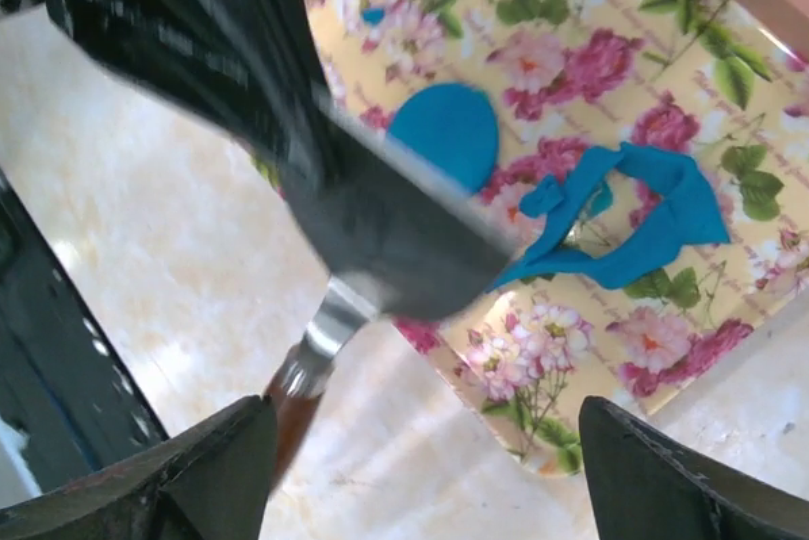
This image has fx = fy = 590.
If the robot picked up the round blue dumpling wrapper, which way would it have to carry it in the image to reach the metal scraper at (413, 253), down or up?
Down

With respect to the camera, is the metal scraper moved farther or closer when it's brought to the round blue dumpling wrapper?
Farther

